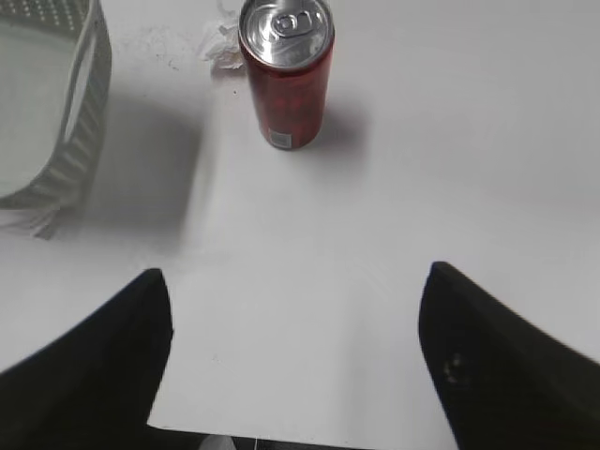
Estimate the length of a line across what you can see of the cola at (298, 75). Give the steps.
Physical size ≈ 4.9 cm
Opposite edges: (248, 75), (328, 75)
Size in the image = 328 − 248 = 80 px
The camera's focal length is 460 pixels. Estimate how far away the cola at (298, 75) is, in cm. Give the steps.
Depth = focal length × physical size / size in the image = 460 × 4.9 / 80 = 28.2 cm
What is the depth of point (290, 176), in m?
0.392
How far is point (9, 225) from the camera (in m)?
0.372
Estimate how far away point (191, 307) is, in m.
0.374
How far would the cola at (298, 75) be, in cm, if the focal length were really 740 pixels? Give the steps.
Depth = focal length × physical size / size in the image = 740 × 4.9 / 80 = 45.3 cm
